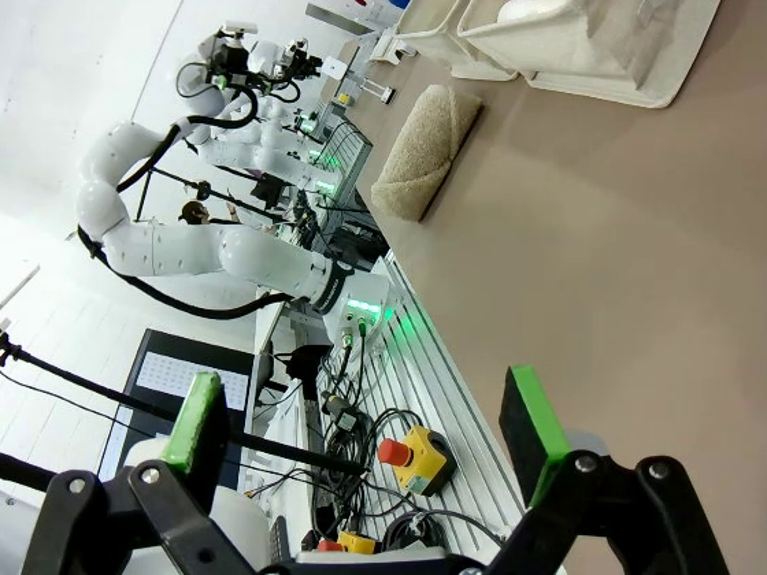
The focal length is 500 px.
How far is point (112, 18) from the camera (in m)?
4.011
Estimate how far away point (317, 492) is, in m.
1.022
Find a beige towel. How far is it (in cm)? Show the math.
Position in the image: (438, 123)
Edges: (391, 214), (455, 91)
Apparent size = √((455 - 391)² + (214 - 91)²) = 139 px
True size ≈ 20.4 cm
Depth = focal length · true size / apparent size = 500 · 20.4 / 139 = 73.4 cm
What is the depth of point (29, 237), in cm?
370.3
